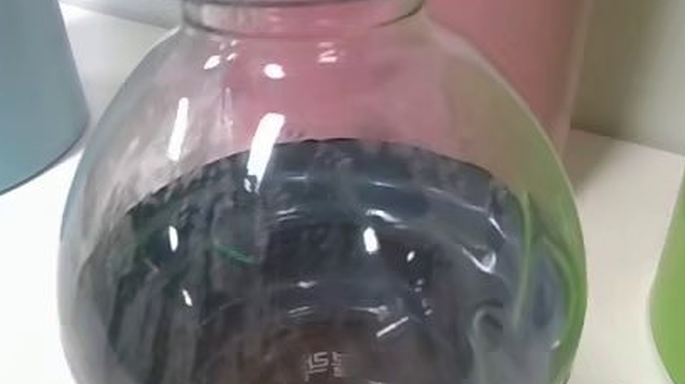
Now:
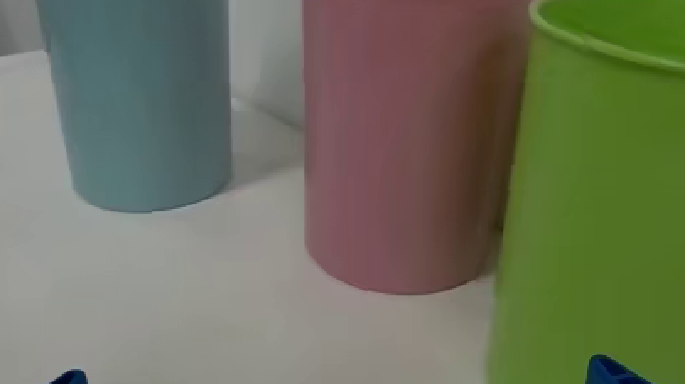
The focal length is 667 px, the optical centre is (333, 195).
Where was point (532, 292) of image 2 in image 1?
out of view
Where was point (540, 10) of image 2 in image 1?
out of view
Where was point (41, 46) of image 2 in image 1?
out of view
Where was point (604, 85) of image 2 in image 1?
out of view
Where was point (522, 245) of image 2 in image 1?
out of view
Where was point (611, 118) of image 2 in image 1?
out of view
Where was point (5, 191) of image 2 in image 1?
out of view
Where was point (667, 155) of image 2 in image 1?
out of view
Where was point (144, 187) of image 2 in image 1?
out of view
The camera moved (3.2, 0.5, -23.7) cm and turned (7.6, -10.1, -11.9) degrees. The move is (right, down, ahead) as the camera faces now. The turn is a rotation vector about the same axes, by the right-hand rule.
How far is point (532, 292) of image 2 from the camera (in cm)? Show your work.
Same point in image 1: out of view, so can't triangulate
Depth ≈ 33.9 cm
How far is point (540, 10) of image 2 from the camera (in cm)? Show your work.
Same point in image 1: out of view, so can't triangulate
Depth ≈ 33.5 cm
